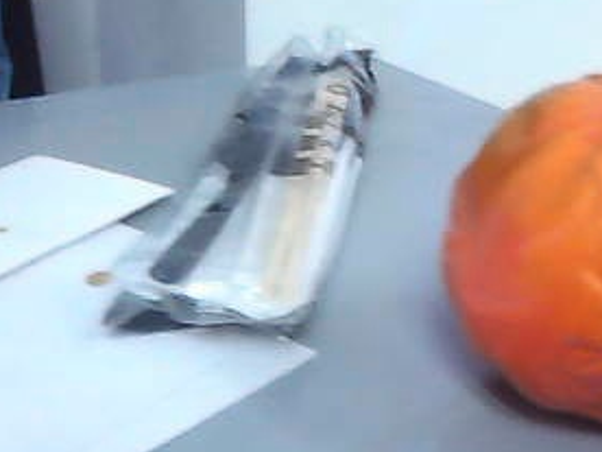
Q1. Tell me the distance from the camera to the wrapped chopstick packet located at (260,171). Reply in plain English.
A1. Maybe 31.0 cm.

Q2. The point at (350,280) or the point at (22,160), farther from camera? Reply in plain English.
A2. The point at (22,160), I'd say.

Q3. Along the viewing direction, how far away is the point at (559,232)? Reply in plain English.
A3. Roughly 18.0 cm.

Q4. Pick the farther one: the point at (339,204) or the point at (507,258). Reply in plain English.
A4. The farther one is the point at (339,204).

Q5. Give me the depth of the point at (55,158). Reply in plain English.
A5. About 33.8 cm from the camera.

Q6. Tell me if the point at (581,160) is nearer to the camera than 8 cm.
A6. no

